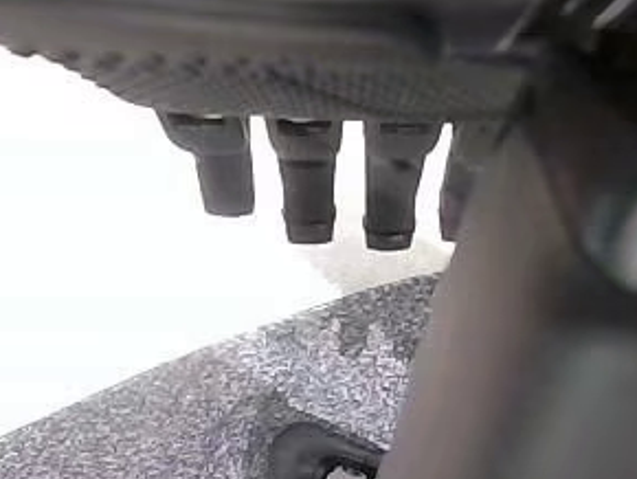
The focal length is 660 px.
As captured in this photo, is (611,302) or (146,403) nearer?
(611,302)

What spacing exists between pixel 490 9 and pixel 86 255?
20.49 inches

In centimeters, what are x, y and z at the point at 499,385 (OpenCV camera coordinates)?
(1.7, 1.3, 6.0)

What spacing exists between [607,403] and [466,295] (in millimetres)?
17

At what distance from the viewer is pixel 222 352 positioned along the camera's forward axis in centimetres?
52.4

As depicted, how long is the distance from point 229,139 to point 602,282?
132 mm

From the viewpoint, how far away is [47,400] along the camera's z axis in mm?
523

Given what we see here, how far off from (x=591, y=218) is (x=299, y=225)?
14.6 cm

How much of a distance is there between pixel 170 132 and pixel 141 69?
9.3 centimetres

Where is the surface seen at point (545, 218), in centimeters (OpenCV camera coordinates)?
(1.9, -0.2, 5.5)

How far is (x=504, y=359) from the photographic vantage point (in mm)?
59

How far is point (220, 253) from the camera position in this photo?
0.537 m

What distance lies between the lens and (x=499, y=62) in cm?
6.3

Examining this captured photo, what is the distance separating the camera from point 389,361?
522 mm

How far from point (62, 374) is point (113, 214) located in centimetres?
13.1

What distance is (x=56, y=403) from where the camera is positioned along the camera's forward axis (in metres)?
0.522

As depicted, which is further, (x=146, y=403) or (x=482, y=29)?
(x=146, y=403)

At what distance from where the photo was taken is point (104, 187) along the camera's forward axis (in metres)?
0.546

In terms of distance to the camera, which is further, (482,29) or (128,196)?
(128,196)

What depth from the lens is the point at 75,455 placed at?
1.690ft

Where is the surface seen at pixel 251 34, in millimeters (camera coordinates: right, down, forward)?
(-6, -19, 63)
